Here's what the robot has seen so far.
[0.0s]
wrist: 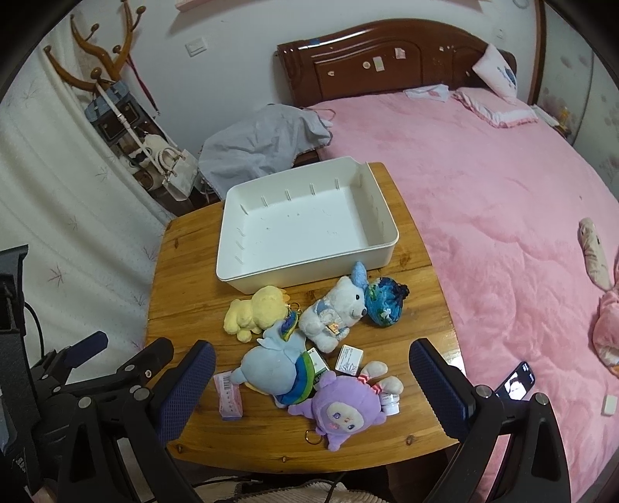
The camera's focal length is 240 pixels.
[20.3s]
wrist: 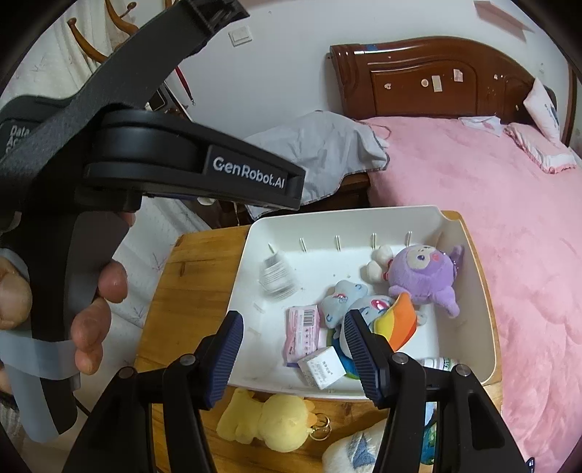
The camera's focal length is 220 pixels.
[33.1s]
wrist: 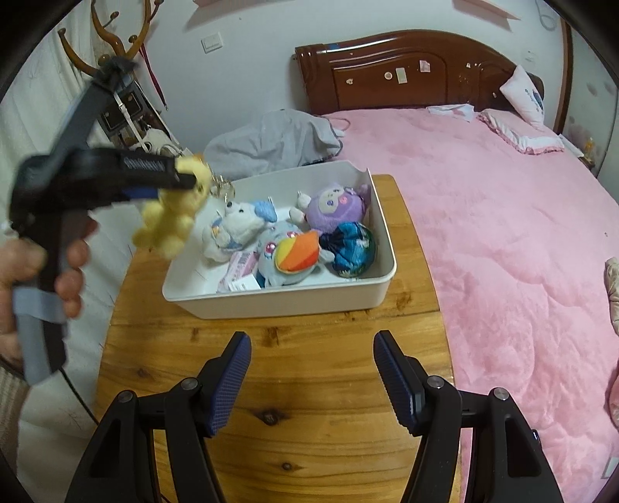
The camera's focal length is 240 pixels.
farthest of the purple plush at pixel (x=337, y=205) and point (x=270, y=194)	Point (x=270, y=194).
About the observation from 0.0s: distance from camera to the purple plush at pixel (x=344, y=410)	25.9 centimetres.
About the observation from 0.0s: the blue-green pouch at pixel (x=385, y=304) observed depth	34.1 centimetres.
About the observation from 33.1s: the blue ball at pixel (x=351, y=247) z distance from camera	31.4 centimetres.
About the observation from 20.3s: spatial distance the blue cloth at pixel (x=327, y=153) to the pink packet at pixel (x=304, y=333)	59.5 centimetres.
